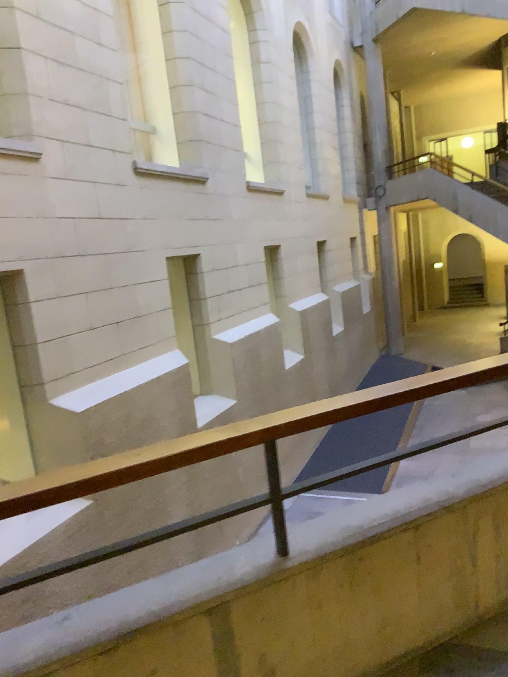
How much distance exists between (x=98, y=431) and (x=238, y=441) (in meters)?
0.40

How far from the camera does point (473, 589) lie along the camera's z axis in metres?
2.06

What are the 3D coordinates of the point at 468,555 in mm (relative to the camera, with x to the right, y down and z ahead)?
(780, 812, 2035)

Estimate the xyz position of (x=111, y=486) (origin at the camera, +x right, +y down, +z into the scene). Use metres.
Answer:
(-0.38, 0.41, 1.50)

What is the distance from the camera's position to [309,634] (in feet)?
5.76

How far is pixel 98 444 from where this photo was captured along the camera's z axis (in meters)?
1.57

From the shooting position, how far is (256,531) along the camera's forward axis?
183 centimetres

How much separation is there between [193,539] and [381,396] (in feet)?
2.48

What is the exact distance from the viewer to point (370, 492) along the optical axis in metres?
2.03

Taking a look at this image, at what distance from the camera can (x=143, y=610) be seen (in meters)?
1.58

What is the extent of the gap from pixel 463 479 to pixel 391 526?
42 centimetres

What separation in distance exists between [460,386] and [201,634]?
1169mm

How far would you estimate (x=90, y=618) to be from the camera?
157 cm

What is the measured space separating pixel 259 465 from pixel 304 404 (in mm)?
250

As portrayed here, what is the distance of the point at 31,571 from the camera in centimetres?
146

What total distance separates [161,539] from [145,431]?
0.31 m

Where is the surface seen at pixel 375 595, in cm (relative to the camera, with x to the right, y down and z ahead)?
(41, 87, 186)

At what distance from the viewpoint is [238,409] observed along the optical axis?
72.0 inches
